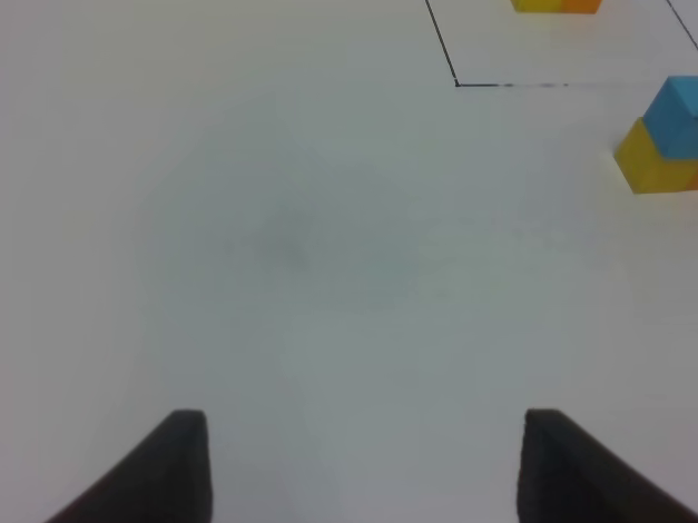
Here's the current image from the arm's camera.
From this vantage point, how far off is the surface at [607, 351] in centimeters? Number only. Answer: 40.6
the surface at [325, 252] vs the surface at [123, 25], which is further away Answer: surface at [123, 25]
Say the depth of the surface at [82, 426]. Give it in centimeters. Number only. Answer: 34.6
